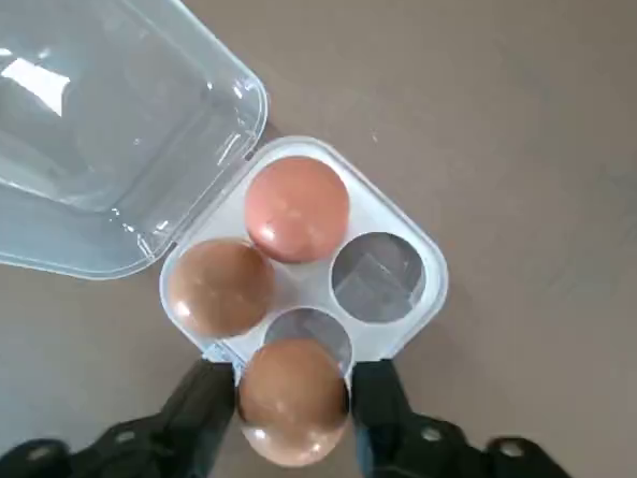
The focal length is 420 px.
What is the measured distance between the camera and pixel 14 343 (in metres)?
0.226

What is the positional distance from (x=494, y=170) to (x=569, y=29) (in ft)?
0.236

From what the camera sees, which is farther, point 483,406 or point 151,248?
point 483,406

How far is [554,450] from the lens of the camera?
21.7 cm

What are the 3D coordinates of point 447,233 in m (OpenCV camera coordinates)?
(0.064, -0.003, 0.207)

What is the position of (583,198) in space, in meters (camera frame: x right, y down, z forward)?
(0.130, -0.020, 0.201)

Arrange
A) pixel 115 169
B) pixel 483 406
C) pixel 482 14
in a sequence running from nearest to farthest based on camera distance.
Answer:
pixel 115 169 < pixel 482 14 < pixel 483 406

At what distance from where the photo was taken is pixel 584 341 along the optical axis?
209 millimetres

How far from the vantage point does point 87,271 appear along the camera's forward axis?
0.528 feet

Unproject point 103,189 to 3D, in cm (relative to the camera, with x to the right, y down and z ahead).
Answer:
(-8.9, -2.0, 17.2)

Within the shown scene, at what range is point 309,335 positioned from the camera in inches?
7.73

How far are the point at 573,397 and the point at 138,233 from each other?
0.751ft

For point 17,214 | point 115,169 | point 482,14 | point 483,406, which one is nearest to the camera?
point 17,214

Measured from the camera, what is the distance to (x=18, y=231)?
0.143m

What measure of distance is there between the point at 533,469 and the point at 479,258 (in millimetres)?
137

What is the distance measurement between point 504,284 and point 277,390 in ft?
0.458

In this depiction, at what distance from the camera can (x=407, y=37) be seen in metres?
0.197

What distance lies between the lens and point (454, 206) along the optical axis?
0.205 metres

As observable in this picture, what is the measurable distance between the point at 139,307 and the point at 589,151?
0.240m

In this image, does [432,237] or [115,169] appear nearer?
[115,169]

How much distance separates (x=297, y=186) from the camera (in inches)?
6.10

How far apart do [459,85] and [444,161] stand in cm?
3.6

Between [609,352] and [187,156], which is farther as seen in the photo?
[609,352]
